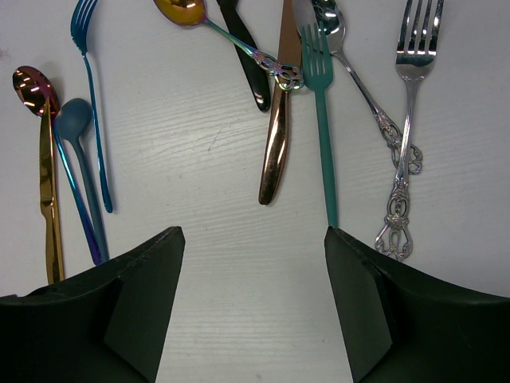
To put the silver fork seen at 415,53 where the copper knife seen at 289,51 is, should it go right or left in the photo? Left.
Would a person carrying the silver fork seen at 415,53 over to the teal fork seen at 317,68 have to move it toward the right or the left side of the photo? Left.
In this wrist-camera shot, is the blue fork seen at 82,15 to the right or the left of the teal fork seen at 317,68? Left.
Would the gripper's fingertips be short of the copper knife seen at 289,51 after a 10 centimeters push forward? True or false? True.
